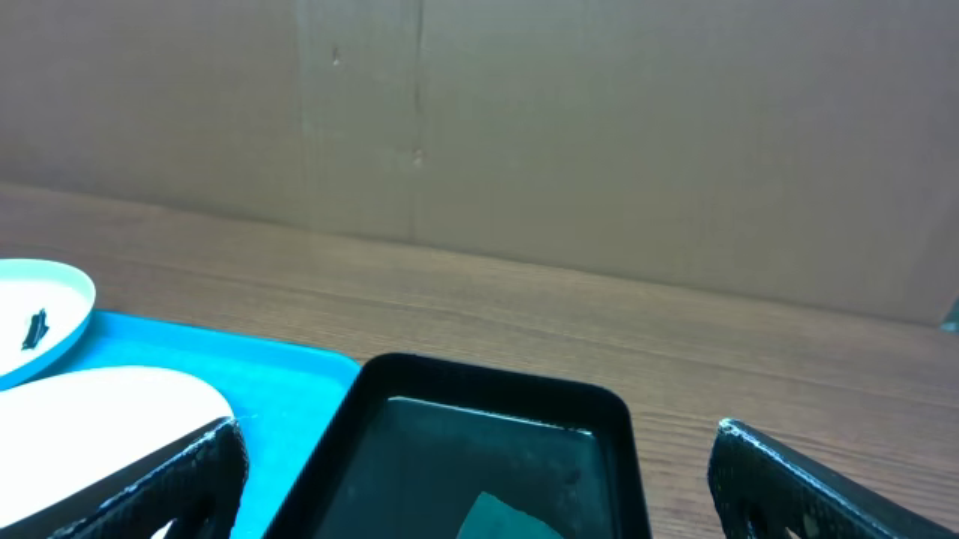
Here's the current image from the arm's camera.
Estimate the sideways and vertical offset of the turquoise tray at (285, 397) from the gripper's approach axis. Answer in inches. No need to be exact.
Left by 6 in, down by 7 in
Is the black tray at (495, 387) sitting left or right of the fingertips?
Right
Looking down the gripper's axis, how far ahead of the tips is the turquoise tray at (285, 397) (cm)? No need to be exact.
22 cm
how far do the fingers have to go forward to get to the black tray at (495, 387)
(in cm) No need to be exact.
22 cm
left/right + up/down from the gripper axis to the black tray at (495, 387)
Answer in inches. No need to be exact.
Right by 1 in, down by 6 in
